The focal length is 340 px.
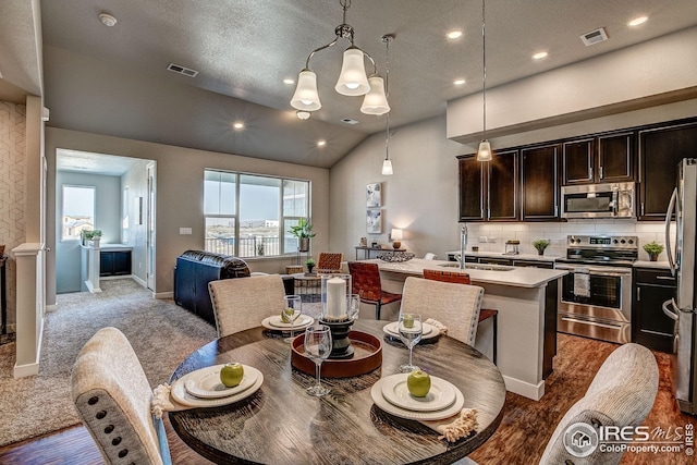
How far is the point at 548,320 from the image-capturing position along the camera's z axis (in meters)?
2.82

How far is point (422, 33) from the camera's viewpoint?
3.44 meters

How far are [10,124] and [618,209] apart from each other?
7.07 metres

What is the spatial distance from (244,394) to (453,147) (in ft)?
18.8

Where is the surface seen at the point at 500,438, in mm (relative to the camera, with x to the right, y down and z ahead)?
(955, 1294, 2127)

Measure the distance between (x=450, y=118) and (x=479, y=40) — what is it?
1.73 meters

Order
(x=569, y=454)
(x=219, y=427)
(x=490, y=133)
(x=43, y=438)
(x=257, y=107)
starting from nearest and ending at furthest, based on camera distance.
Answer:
(x=569, y=454)
(x=219, y=427)
(x=43, y=438)
(x=490, y=133)
(x=257, y=107)

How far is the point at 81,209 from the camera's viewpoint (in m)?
8.51

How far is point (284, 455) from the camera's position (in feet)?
2.63

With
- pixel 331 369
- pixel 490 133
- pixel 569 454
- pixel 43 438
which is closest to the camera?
pixel 569 454

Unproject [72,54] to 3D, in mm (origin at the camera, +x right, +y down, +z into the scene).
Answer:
(-3445, -2215, 4223)

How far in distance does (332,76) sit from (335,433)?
4.46 m

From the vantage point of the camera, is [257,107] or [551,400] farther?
[257,107]

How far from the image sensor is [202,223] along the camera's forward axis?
656cm

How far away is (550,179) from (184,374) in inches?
189

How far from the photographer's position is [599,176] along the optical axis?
412cm

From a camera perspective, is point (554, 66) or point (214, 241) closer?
point (554, 66)

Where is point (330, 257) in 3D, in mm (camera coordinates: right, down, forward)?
(-358, 500, 6750)

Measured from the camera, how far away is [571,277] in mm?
4117

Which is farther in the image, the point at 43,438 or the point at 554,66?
the point at 554,66

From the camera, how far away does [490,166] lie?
16.7 feet

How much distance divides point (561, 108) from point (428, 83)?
1.68 m

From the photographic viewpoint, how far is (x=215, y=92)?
213 inches
